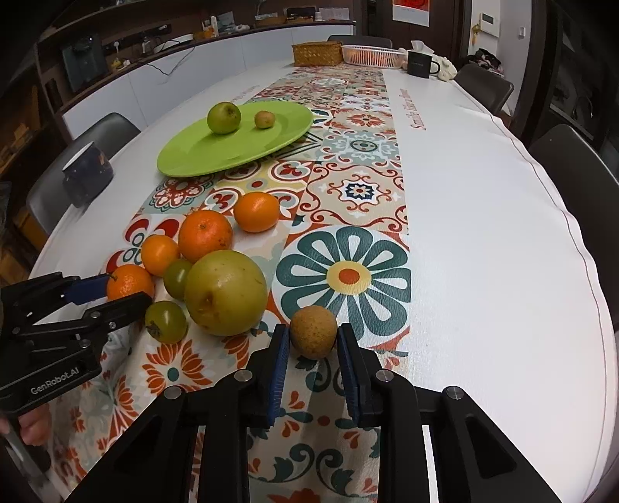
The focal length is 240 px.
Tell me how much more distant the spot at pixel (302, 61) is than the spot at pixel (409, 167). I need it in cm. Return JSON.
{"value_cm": 39.7}

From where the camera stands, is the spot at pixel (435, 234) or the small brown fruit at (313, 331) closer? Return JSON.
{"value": "small brown fruit at (313, 331)"}

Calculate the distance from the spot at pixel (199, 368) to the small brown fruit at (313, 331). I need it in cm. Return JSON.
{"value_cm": 8.0}

